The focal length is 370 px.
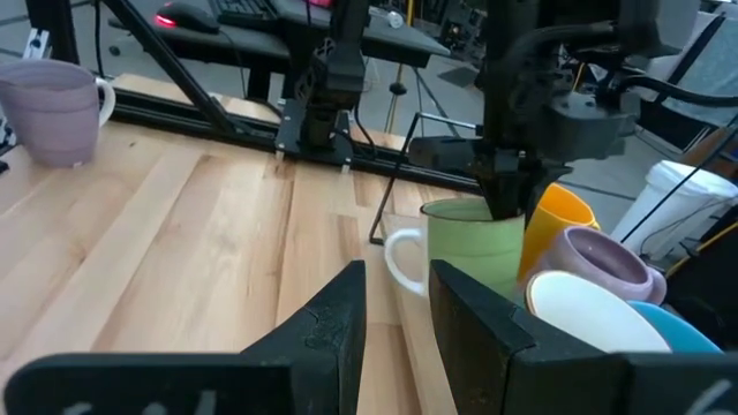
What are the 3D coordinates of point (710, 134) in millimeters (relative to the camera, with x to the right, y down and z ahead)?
(3844, -838, 4106)

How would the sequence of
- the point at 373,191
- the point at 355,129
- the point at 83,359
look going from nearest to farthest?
the point at 83,359
the point at 373,191
the point at 355,129

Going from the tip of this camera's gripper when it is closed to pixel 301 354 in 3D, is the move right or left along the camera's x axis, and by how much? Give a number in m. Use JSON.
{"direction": "left", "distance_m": 0.021}

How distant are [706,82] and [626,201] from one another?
2.894 m

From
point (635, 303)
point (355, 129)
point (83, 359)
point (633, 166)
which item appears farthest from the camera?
point (633, 166)

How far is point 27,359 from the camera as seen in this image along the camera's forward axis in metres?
0.274

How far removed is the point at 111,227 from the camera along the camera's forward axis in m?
0.395

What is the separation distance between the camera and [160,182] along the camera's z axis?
1.553ft

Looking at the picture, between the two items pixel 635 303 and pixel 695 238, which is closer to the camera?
pixel 635 303

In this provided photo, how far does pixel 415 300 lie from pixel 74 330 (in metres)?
0.309

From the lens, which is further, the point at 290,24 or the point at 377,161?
the point at 290,24

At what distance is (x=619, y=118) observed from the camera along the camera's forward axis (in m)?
0.252

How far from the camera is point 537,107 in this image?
272mm

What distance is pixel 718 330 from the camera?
5.388ft

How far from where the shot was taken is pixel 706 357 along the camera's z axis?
35 millimetres

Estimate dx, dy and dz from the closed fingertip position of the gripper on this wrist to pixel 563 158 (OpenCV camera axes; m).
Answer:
(0.129, -0.054, 0.152)

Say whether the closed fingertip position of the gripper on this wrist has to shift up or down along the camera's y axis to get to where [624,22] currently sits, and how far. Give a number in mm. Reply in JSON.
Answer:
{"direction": "up", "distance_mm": 130}

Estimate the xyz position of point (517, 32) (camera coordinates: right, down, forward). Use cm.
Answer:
(11.1, -13.0, 27.1)

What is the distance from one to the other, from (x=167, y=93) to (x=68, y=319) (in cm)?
46.2

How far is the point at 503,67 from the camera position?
0.281m

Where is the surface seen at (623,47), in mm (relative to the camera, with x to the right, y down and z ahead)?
(160, -101, 229)

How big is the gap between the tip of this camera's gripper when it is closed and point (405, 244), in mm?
332

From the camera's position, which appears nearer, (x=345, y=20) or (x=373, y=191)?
(x=345, y=20)

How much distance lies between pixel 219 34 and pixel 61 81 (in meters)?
0.453

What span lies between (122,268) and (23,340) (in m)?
0.092

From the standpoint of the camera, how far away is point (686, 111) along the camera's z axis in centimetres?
462.3

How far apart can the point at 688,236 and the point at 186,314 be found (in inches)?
117.28
